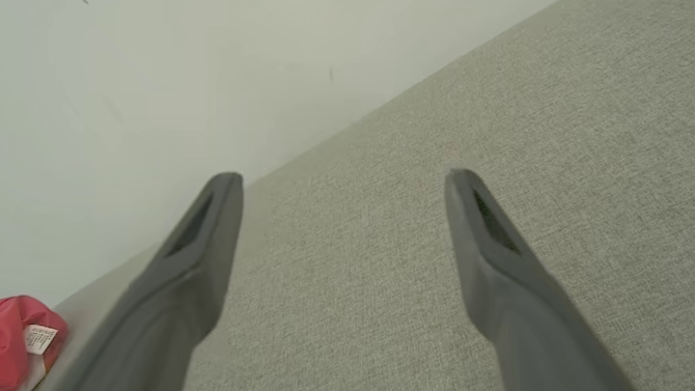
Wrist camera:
Tell me the depth offset from the surface at (249,361) to the surface at (524,23).
about 13.0 centimeters

Tell me the depth offset from the surface at (679,82) to the surface at (292,174).
about 22.4 centimeters

Based on this photo, what's the distance between the surface at (576,67) and the surface at (600,22)?
about 5.6 centimeters

